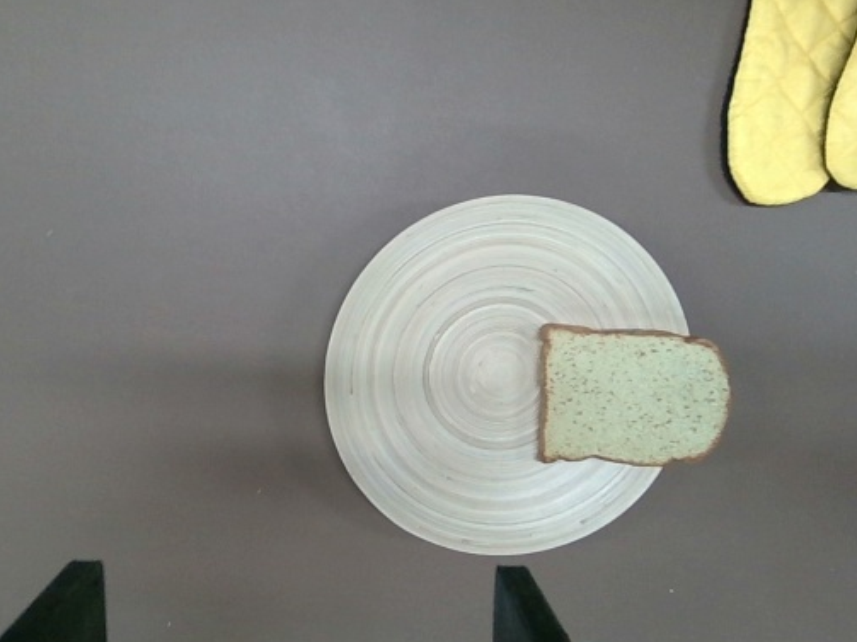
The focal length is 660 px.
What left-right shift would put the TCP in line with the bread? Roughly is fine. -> Right by 0.24 m
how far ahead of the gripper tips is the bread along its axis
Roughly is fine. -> 0.36 m
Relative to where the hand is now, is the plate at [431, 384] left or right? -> Right
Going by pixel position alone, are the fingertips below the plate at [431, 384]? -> Yes
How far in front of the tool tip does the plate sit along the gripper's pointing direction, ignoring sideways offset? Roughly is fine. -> 0.39 m
